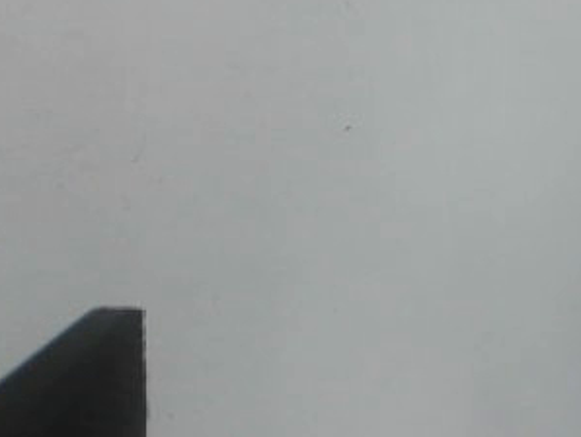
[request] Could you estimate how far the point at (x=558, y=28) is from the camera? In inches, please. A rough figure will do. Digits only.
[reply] 18
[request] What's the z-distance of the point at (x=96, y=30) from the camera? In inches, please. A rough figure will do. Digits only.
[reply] 18
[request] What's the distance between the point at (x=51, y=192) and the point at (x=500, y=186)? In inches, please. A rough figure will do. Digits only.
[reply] 7
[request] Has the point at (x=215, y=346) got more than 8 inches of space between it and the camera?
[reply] yes
